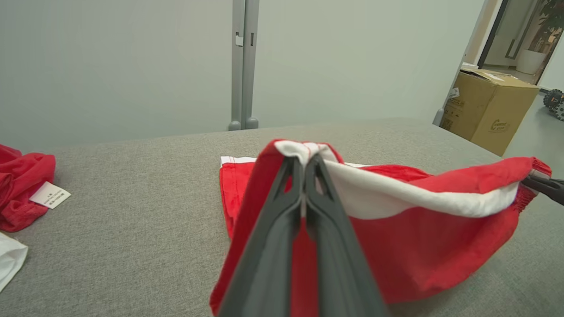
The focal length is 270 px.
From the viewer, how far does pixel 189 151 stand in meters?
0.385

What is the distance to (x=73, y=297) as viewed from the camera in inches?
7.85

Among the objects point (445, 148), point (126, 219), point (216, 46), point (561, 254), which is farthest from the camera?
point (216, 46)

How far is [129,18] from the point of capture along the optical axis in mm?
539

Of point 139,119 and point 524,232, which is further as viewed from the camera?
point 139,119

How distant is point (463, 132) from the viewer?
112.5 centimetres

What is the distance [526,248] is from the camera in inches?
11.82

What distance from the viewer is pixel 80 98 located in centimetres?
57.3

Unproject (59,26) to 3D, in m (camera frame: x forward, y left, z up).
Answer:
(0.487, 0.420, 0.249)

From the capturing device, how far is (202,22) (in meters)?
0.609

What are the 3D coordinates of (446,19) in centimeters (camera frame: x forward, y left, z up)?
(87.5, -58.4, 49.3)

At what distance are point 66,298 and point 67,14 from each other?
1.738 ft

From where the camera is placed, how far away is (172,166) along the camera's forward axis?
0.347 metres

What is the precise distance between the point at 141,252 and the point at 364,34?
2.691 feet

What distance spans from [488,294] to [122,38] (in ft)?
2.386

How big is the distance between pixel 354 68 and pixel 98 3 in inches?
27.14

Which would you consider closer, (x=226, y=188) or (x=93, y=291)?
(x=93, y=291)

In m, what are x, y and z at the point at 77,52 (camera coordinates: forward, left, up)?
(0.524, 0.411, 0.213)

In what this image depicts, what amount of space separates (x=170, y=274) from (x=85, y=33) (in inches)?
21.18

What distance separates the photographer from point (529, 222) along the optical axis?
0.340m

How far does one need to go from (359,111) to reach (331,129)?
0.501 meters

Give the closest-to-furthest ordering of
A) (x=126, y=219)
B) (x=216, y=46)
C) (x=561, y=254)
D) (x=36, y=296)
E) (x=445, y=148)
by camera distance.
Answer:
(x=36, y=296), (x=126, y=219), (x=561, y=254), (x=445, y=148), (x=216, y=46)

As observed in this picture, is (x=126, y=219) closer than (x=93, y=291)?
No
